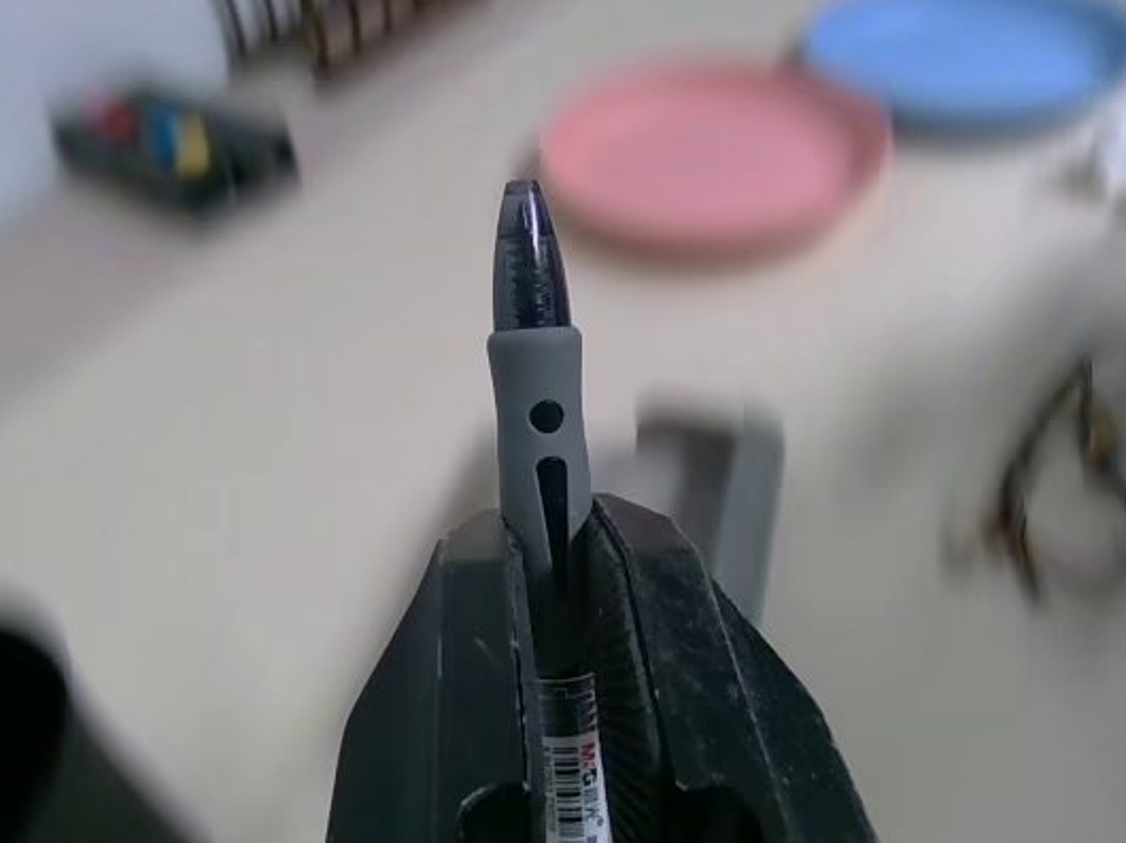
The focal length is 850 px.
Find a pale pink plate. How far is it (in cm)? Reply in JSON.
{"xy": [785, 141], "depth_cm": 47.0}
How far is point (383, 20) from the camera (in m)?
0.666
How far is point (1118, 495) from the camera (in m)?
0.296
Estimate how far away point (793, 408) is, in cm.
34.2
